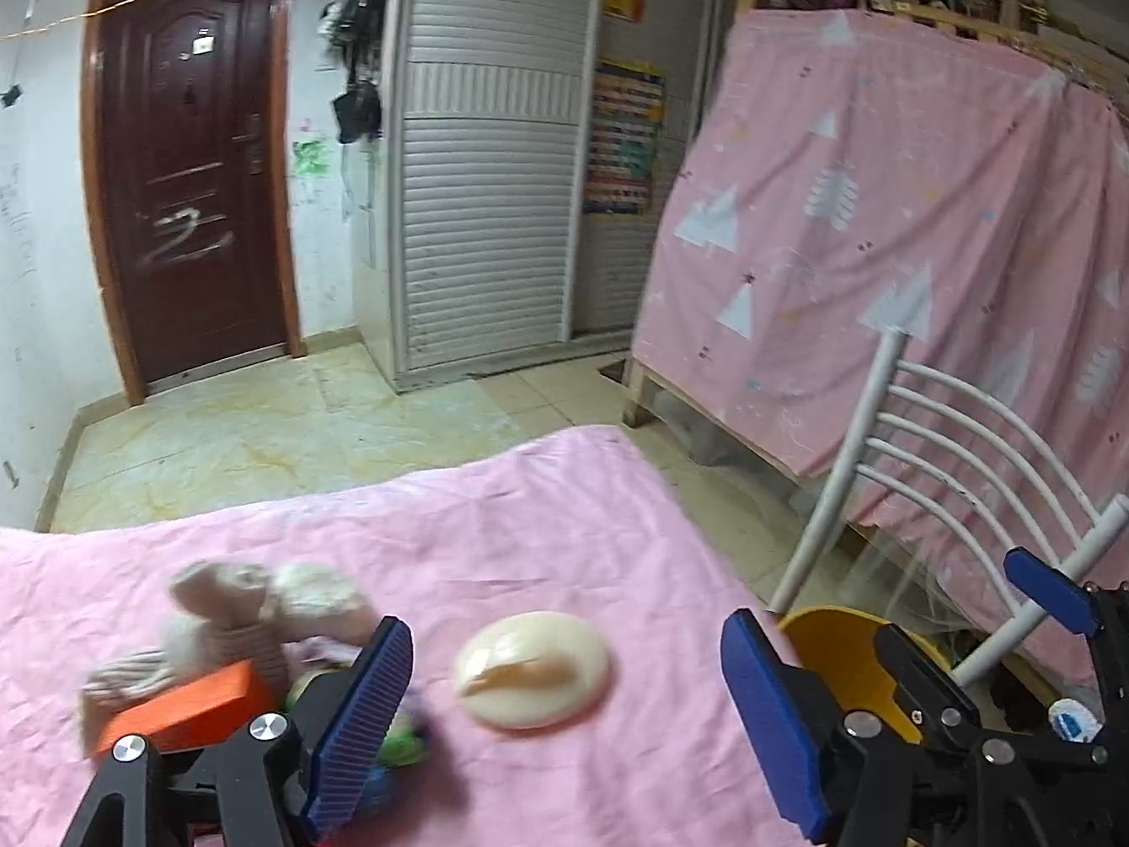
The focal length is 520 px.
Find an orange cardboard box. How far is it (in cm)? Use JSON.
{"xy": [181, 706], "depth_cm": 15.1}
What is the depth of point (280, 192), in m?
1.62
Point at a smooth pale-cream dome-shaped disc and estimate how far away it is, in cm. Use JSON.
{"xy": [535, 670], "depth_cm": 22.4}
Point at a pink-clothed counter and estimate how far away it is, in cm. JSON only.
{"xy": [577, 508], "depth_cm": 32.0}
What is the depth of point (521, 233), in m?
1.74
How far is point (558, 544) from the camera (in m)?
0.30
